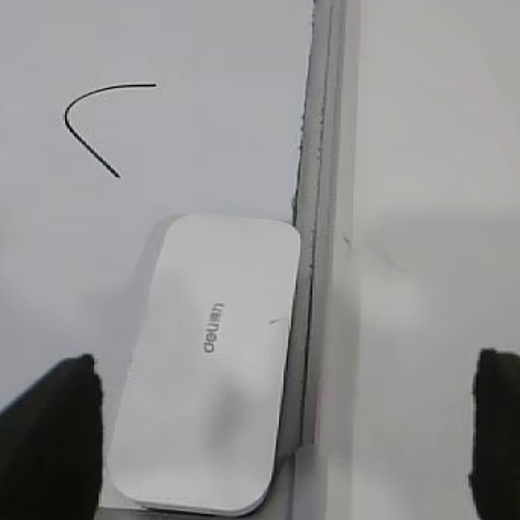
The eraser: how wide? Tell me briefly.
60 mm, roughly.
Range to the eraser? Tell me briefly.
I'd estimate 290 mm.
